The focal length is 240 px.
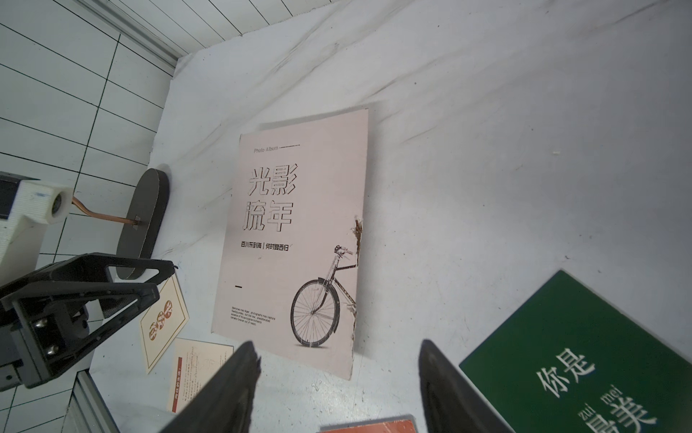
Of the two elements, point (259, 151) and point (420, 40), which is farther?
point (259, 151)

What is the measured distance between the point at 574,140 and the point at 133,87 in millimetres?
785

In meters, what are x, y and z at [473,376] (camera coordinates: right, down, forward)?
(0.105, 0.115, 0.185)

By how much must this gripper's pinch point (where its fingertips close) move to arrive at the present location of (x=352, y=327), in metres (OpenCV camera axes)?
(0.014, 0.043, 0.122)

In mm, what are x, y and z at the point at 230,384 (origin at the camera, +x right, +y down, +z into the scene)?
(-32, 47, 73)

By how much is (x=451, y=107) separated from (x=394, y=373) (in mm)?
235

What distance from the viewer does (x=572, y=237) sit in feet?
0.563

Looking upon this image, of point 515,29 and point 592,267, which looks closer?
point 592,267

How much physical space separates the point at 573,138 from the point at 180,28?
67.6 centimetres

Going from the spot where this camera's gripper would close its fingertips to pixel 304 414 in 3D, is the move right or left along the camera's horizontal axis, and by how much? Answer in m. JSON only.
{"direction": "left", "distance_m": 0.033}

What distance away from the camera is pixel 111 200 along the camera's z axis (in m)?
0.556

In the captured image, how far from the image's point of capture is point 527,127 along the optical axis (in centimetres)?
19.8

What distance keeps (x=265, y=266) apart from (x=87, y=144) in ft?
1.773

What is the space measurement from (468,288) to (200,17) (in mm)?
612

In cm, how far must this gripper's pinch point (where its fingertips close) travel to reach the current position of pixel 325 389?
18.7

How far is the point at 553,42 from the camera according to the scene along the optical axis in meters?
0.200

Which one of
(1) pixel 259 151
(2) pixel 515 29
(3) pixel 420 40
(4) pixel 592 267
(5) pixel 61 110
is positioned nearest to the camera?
(4) pixel 592 267

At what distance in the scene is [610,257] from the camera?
0.527ft

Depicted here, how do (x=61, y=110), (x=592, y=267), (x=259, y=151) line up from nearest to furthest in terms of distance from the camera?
(x=592, y=267) → (x=259, y=151) → (x=61, y=110)

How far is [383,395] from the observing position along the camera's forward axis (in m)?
0.215

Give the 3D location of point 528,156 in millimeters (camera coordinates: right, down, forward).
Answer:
(154, -44, 194)

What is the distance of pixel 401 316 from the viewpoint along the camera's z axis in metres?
0.220

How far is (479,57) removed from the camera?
228 millimetres

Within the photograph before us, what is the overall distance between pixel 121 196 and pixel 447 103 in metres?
0.700

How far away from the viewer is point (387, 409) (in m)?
0.211

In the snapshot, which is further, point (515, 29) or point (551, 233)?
point (515, 29)

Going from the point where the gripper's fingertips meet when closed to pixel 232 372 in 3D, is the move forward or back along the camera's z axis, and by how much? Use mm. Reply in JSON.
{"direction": "back", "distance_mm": 19}
